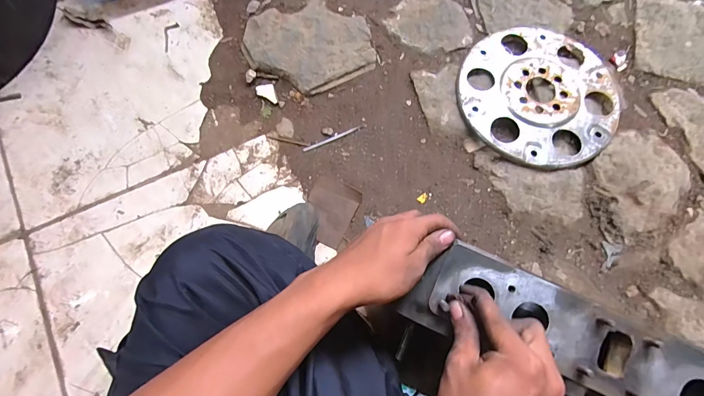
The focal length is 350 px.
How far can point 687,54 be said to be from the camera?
0.625m

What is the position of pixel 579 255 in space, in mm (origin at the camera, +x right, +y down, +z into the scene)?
(346, 88, 539)

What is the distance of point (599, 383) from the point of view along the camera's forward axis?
12.98 inches

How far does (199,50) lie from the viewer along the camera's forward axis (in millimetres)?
626

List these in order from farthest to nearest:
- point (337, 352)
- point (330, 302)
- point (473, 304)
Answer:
point (337, 352)
point (473, 304)
point (330, 302)

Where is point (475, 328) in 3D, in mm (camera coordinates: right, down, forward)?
(110, 116, 316)

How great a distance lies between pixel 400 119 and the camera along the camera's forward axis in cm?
60.1

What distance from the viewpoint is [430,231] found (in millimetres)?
353

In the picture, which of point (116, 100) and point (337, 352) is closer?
point (337, 352)

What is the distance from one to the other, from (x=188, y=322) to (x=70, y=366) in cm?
32.4

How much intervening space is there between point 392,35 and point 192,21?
0.357m

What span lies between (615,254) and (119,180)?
2.530 ft

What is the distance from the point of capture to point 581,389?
1.096ft

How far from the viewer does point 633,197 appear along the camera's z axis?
55.2 centimetres

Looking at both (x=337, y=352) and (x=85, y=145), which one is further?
(x=85, y=145)

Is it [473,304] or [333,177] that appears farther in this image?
[333,177]

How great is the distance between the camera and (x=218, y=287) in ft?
1.018

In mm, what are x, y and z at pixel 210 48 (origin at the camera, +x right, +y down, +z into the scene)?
(-250, -264, 627)

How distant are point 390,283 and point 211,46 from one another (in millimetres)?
548

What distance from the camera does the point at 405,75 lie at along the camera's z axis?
61.9 centimetres

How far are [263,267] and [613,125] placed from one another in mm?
586

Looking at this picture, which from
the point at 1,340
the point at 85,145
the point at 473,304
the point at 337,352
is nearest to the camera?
the point at 473,304

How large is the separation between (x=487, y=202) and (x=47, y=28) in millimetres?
805
